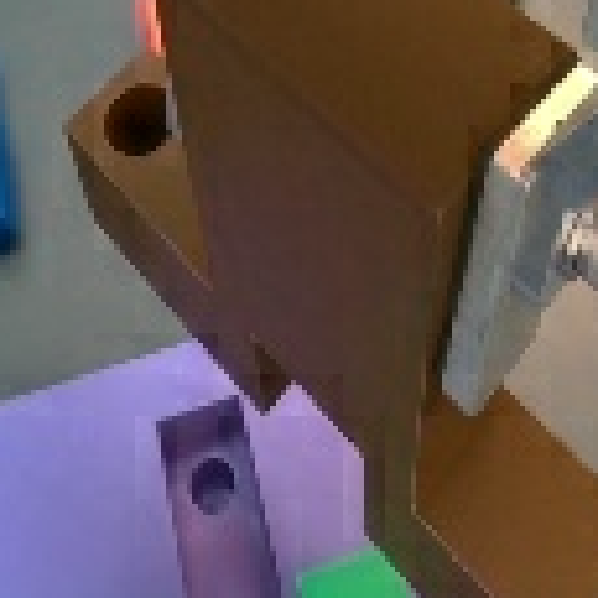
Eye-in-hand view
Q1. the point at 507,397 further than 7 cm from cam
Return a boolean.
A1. true

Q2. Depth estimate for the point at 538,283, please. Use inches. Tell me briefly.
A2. The distance between the lens and the point at 538,283 is 4.7 in.

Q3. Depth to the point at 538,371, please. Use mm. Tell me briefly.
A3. The estimated depth of the point at 538,371 from the camera is 385 mm.

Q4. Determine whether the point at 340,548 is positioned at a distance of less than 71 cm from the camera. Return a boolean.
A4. true

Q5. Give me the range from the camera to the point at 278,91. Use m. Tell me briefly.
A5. In camera coordinates, the point at 278,91 has a depth of 0.130 m.

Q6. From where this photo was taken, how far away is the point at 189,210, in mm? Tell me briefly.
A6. The z-distance from the camera to the point at 189,210 is 215 mm.

